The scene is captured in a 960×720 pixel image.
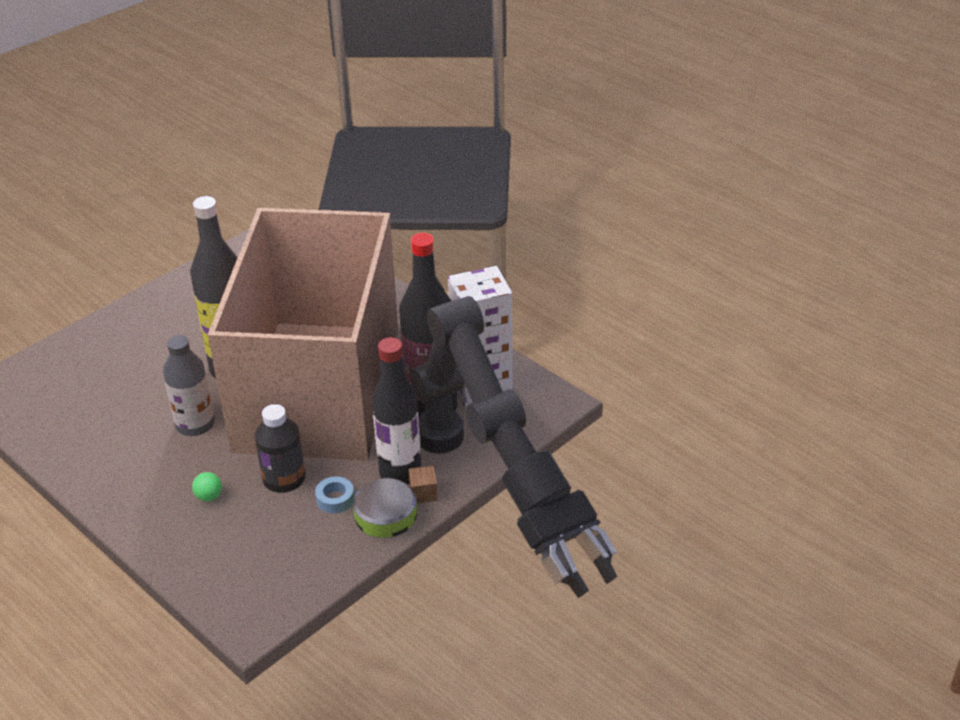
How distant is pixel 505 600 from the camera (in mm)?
2886

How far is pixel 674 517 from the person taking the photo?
10.023ft

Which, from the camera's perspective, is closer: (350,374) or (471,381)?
(471,381)

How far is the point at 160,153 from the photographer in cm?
426.1

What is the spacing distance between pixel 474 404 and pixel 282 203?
2.471 meters

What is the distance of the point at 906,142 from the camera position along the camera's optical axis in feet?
13.842

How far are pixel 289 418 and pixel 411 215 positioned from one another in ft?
4.317

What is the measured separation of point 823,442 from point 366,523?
1691 millimetres

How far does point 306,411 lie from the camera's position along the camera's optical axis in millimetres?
1908

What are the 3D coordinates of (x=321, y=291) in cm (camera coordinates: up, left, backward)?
(10.7, 24.7, -214.4)

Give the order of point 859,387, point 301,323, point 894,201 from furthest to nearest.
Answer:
point 894,201 > point 859,387 > point 301,323

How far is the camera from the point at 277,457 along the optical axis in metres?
1.869

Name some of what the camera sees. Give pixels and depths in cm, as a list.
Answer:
- cube [424, 484]: 187.3 cm
- can [385, 508]: 183.9 cm

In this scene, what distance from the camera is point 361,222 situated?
2.050 m

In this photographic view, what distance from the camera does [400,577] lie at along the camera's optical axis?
2939mm

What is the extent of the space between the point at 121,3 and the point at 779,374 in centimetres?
291.9

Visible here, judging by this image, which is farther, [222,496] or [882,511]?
[882,511]

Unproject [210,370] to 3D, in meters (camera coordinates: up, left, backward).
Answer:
(-0.016, 0.412, -2.102)
